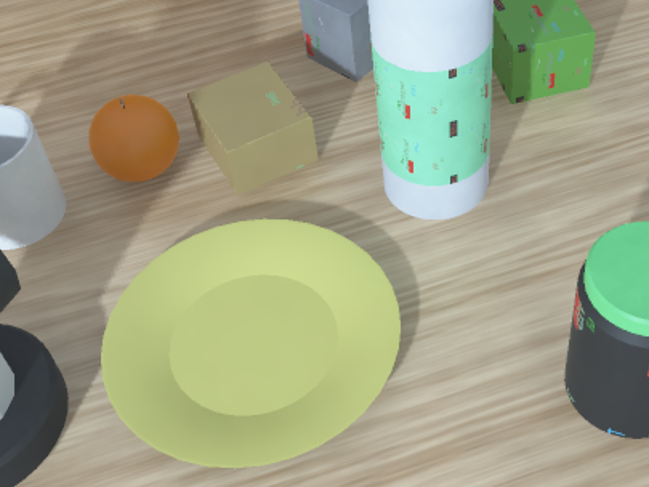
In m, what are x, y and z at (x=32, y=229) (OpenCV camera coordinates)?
(-0.239, -0.011, 0.821)

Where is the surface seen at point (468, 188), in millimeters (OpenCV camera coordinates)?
(115, -44, 781)

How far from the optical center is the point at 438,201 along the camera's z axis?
2.567ft

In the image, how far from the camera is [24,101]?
3.122ft

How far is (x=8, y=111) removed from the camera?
813 millimetres

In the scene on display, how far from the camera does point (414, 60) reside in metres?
0.677

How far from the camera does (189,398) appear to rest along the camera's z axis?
0.710m

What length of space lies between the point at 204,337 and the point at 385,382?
147mm

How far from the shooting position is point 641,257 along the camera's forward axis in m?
0.588

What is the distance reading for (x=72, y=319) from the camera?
773 mm

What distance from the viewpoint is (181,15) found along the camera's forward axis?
1017mm
